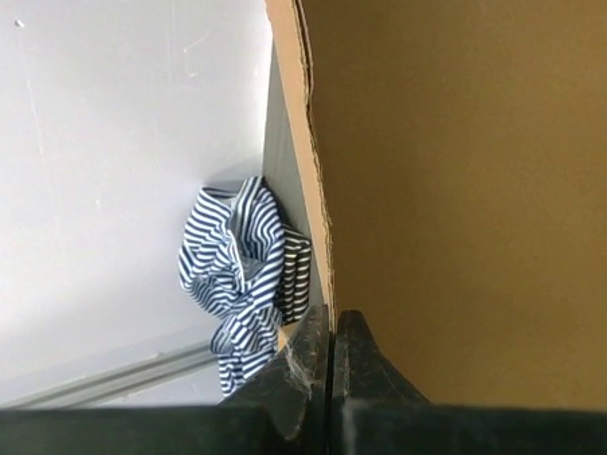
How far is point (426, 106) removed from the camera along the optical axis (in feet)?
0.66

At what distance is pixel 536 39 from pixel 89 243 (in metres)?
0.55

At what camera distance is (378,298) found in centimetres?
18.7

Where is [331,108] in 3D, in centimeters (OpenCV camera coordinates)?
(1.0, -4.2, 18.8)

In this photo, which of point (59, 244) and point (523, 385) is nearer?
point (523, 385)

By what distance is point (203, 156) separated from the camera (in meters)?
0.64

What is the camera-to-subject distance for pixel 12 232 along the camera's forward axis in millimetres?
582

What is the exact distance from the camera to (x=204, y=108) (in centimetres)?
60.4

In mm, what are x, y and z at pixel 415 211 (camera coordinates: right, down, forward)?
(42, -6, 197)

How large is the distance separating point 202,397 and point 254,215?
1.091ft

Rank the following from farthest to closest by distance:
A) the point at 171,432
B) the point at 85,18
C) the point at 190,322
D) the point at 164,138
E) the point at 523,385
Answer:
the point at 190,322 > the point at 164,138 > the point at 85,18 > the point at 523,385 > the point at 171,432

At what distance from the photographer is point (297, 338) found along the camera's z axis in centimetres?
11.5

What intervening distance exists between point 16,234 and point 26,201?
4.1cm

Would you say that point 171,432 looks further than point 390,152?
No

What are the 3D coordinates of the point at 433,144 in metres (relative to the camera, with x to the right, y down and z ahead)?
(0.050, -0.032, 0.202)

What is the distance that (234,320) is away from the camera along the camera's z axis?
61.4 cm

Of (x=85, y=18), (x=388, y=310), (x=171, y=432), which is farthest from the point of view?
(x=85, y=18)

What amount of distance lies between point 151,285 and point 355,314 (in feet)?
2.03

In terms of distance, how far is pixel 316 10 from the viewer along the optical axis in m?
0.19

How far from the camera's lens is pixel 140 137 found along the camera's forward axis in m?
0.59

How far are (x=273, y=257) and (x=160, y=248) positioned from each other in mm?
186

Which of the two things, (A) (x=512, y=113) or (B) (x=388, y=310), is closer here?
(B) (x=388, y=310)

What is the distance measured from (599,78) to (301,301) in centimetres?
42.9
